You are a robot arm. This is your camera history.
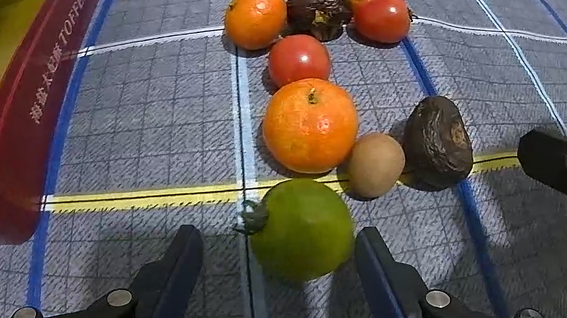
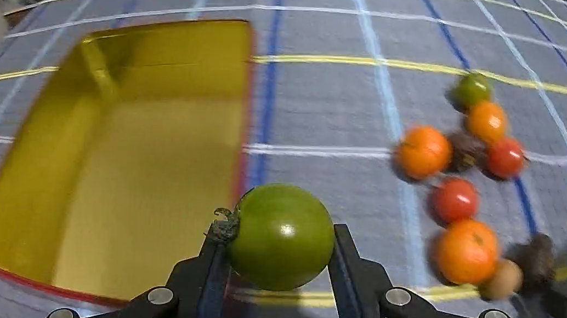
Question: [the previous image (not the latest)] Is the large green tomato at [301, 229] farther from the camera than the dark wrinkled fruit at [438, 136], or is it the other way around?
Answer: the dark wrinkled fruit

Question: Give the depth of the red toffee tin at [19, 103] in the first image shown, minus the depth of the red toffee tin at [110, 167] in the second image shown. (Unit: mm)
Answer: -114 millimeters

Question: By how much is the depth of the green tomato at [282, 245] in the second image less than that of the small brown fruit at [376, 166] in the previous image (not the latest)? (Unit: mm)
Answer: 32 millimeters

